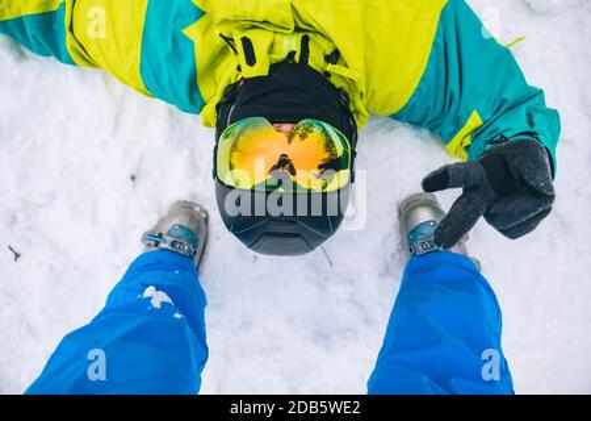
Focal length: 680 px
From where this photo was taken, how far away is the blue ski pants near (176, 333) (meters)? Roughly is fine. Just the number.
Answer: 0.87
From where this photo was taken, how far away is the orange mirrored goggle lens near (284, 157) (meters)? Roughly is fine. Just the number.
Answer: 0.84
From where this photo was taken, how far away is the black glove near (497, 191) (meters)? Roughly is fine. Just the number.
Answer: 0.84
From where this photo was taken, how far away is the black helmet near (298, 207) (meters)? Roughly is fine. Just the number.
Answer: 0.85
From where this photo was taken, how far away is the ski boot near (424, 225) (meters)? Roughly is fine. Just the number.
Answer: 1.06
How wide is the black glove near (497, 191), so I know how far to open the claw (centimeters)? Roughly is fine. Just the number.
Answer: 11
